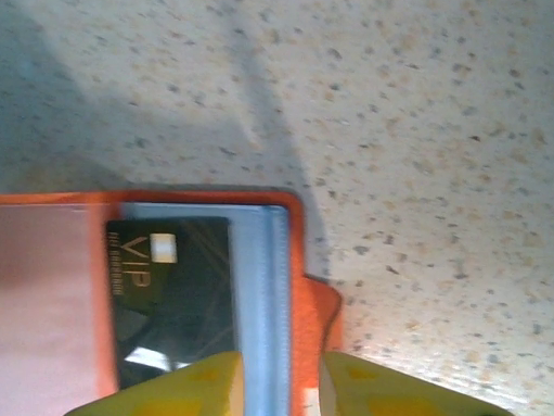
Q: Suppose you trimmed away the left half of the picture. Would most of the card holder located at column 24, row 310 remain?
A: no
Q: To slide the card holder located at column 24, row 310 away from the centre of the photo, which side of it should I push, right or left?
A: right
